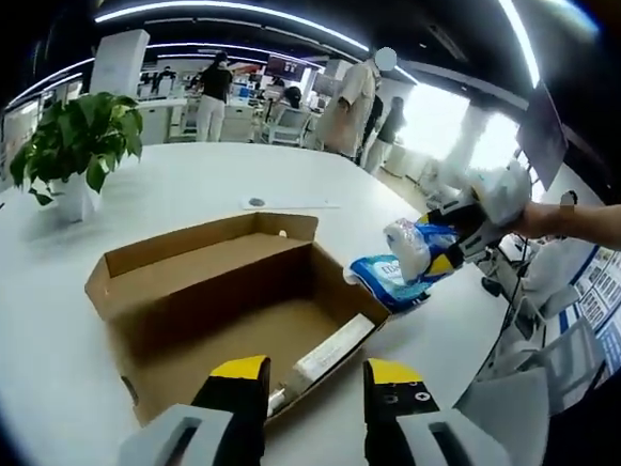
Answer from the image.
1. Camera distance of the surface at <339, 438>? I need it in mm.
About 180 mm
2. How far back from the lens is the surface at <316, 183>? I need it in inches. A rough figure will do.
About 31 in
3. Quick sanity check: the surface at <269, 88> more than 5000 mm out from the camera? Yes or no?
No
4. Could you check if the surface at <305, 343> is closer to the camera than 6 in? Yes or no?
No
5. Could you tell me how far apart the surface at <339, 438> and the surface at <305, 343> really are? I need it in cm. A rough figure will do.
About 14 cm
